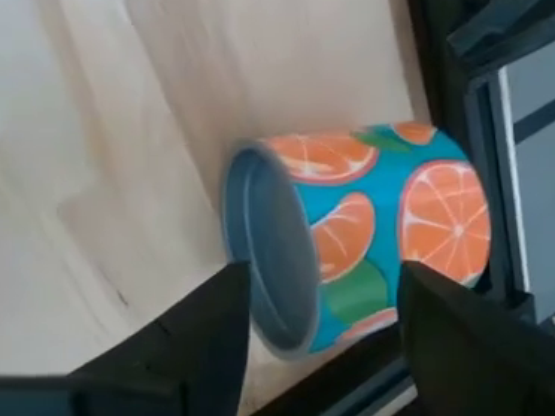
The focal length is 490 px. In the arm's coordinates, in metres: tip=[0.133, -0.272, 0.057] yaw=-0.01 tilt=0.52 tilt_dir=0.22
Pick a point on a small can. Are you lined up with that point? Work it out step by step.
Small can: at (349, 203)
Spot straight below the gripper: (328, 282)
Offset right in the image ≈ 0.006 m
Offset up in the image ≈ 0.017 m
Image right, in the arm's axes = (cos(yaw), sin(yaw)) = (cos(-0.01), sin(-0.01)) = (1.000, -0.010)
Image up, in the arm's axes = (-sin(yaw), cos(yaw)) = (0.010, 1.000)
Move = offset right * image right + offset up * image up = 0.006 * (1.000, -0.010) + 0.017 * (0.010, 1.000) = (0.006, 0.017) m
New position = tip + move = (0.133, -0.272) + (0.006, 0.017) = (0.139, -0.255) m
Distance to move = sqrt(0.006^2 + 0.017^2) = 0.018 m
Lined up (within 0.02 m)? 0.018 < 0.02, so yes
